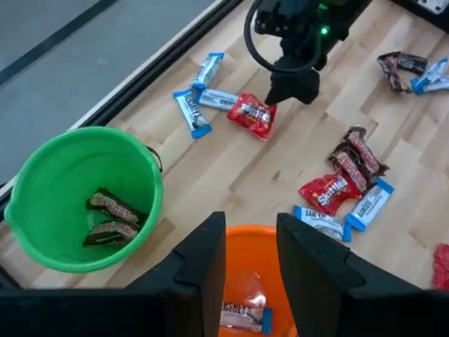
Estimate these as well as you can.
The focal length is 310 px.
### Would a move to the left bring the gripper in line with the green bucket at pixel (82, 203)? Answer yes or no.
yes

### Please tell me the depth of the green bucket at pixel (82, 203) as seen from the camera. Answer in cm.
44.3 centimetres

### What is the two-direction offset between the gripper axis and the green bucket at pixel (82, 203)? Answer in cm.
left by 21.9 centimetres, then down by 13.9 centimetres

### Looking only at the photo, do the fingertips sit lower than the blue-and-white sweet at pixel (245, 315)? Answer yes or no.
no

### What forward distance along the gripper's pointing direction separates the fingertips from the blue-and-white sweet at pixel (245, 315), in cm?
22.2 centimetres

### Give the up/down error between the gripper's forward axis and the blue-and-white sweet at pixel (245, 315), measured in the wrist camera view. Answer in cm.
down by 26.5 centimetres

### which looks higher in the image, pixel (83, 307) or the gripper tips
the gripper tips

